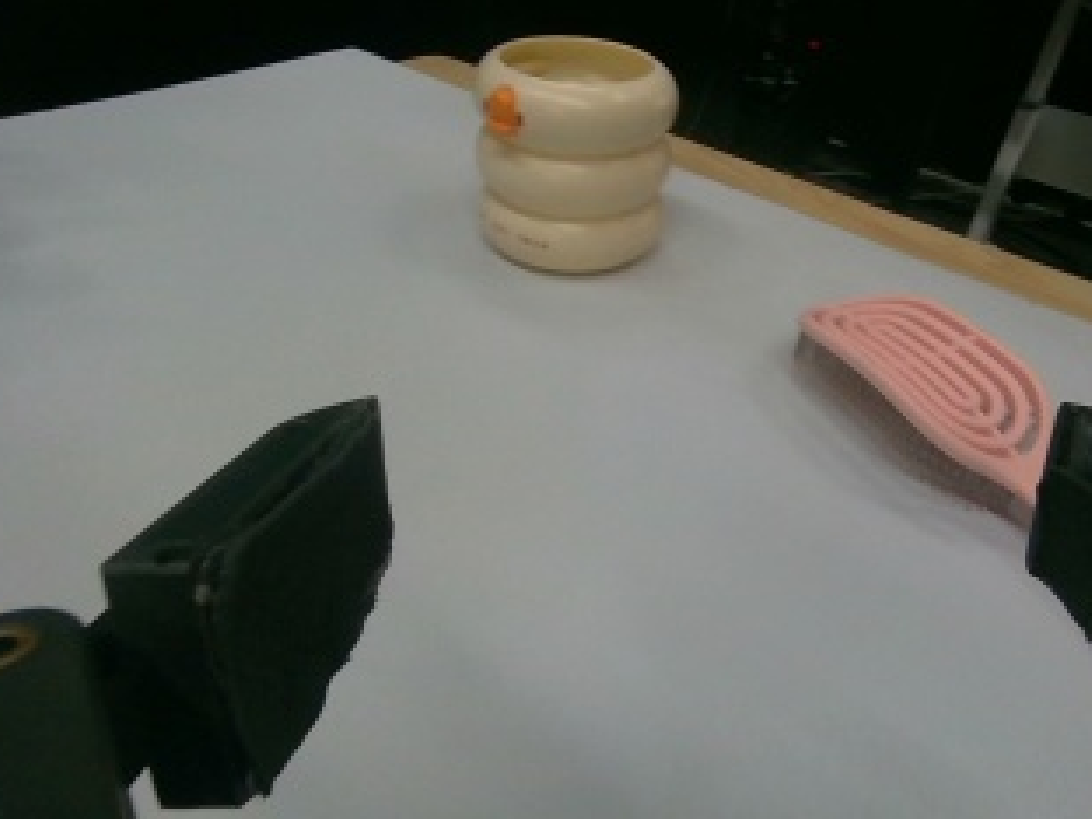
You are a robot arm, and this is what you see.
How far is the brush from where the picture was taken (millimeters)? Format: JSON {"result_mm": 302}
Would the cup make it through a 160 mm-wide passage? Format: JSON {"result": true}
Q: distance between the brush at (943, 390) and the cup at (579, 155) (millimeters)? Format: JSON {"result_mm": 197}
